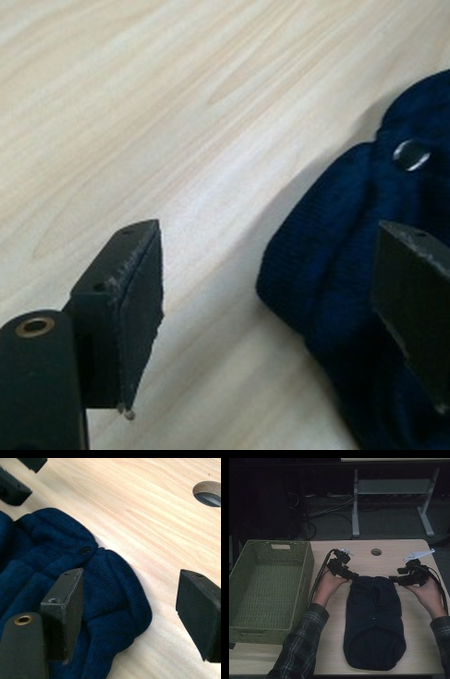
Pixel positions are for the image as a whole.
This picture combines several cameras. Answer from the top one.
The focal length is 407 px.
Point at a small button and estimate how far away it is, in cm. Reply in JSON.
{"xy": [409, 156], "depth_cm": 15.6}
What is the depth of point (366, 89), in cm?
19.6
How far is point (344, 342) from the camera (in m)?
0.13
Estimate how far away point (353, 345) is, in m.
0.13
